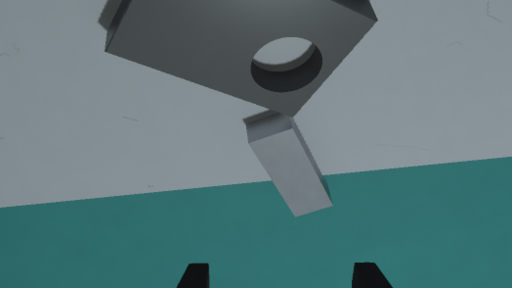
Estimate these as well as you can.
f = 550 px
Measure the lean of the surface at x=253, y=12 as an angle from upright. 90 degrees
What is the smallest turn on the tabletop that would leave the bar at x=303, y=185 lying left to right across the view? 69 degrees
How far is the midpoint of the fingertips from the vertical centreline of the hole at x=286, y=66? 2.0 cm
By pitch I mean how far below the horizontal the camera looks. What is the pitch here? 40 degrees
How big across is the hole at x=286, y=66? 2.9 cm
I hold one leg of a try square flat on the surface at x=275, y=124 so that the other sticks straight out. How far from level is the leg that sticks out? 0 degrees
